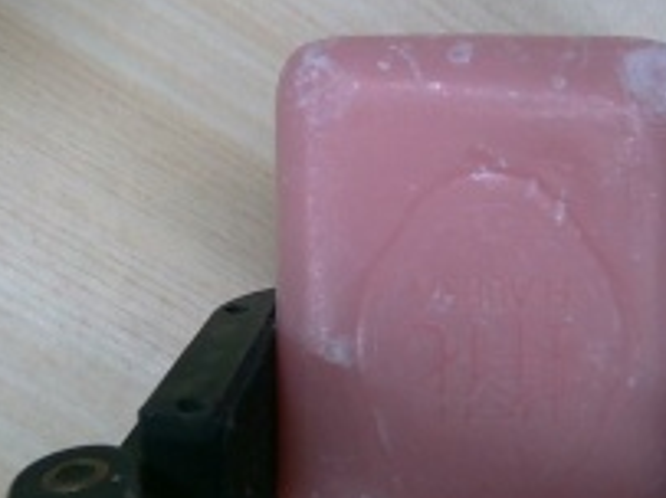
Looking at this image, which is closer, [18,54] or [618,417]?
[618,417]

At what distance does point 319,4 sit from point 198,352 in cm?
9.0

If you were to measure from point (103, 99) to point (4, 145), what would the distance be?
0.023 metres

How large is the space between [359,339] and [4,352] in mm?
103

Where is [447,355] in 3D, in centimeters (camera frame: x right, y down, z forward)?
(1.3, 1.2, 8.1)

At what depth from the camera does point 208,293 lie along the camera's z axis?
0.152 meters

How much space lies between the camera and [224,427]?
7.0 centimetres

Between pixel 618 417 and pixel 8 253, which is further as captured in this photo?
pixel 8 253

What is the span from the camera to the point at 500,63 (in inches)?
3.19

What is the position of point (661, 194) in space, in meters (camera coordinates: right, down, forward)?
(0.038, -0.006, 0.078)

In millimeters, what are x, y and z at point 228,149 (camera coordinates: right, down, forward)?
(-21, -20, 151)

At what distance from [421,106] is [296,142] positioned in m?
0.015

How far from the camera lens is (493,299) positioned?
3.17 inches

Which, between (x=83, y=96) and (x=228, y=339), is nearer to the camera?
(x=228, y=339)

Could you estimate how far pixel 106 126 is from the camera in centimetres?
15.4

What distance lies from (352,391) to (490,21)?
9.3 cm

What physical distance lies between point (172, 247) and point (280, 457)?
7.5 cm

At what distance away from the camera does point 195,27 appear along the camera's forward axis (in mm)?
152

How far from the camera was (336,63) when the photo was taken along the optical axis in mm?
84

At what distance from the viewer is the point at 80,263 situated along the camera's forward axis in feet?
0.509

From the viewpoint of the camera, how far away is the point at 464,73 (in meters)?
0.081
